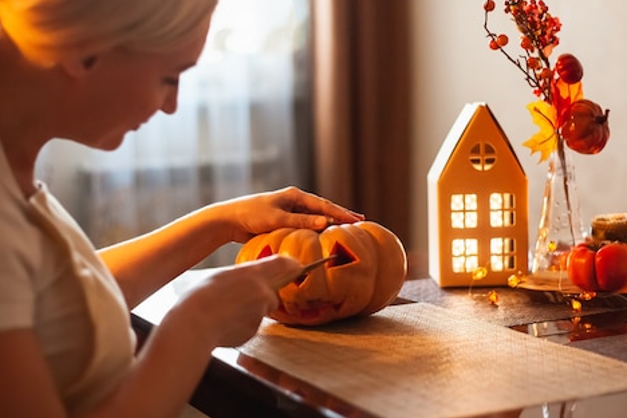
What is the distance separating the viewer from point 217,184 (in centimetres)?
337

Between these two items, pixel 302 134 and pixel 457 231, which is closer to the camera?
pixel 457 231

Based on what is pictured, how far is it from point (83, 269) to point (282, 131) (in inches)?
99.6

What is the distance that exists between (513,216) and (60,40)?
86 cm

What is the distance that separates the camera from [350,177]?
11.5 ft

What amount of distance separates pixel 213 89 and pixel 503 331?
2216 mm

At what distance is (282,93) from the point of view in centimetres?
342

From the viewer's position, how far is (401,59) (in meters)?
3.57

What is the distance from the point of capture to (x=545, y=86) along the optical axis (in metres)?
1.51

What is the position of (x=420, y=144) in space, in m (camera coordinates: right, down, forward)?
(0.37, -0.23, 3.57)

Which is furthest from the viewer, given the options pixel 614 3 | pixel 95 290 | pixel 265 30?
pixel 265 30

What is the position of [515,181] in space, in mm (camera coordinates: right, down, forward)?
(309, -42, 1559)

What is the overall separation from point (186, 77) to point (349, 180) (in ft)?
2.17

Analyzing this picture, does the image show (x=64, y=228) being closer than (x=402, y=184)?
Yes

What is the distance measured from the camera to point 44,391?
84 cm

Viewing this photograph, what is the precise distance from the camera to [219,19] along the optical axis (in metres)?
3.32

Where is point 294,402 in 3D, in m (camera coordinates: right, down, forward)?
(-0.02, 0.19, 1.00)

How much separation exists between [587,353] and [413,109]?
8.23ft

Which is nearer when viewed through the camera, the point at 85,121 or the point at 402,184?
the point at 85,121

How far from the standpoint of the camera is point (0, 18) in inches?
37.5

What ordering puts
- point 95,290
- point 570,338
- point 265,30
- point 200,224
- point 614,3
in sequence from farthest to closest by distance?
point 265,30, point 614,3, point 200,224, point 570,338, point 95,290

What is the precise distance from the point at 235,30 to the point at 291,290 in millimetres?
2185

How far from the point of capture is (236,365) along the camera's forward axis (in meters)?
1.13
